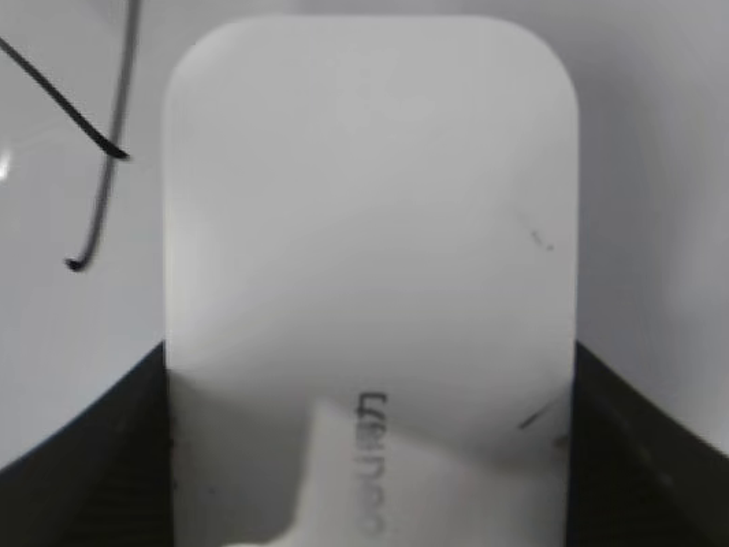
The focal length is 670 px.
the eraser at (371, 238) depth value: 97 mm.
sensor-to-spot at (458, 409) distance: 100 mm.
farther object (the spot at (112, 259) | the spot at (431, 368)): The spot at (112, 259).
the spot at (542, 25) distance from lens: 154 mm.
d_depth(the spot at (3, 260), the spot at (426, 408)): 86 mm.
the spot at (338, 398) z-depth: 100 mm.
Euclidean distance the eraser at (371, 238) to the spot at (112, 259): 108 mm.
